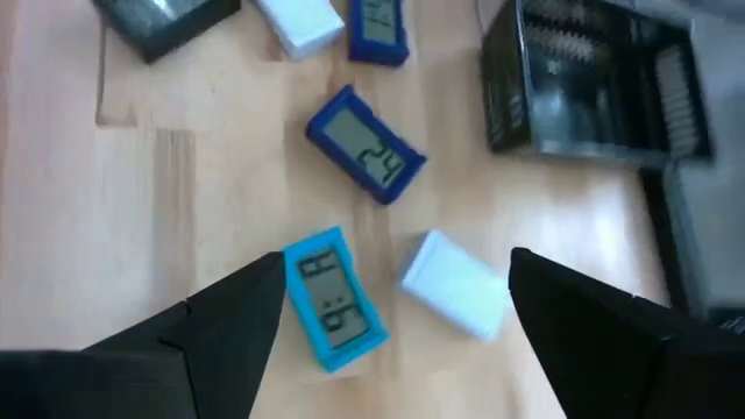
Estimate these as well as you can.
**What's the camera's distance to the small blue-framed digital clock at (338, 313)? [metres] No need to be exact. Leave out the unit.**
0.19

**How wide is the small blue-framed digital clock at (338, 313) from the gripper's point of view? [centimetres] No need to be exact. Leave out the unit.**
3

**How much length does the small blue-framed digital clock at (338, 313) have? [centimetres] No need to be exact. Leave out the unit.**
6

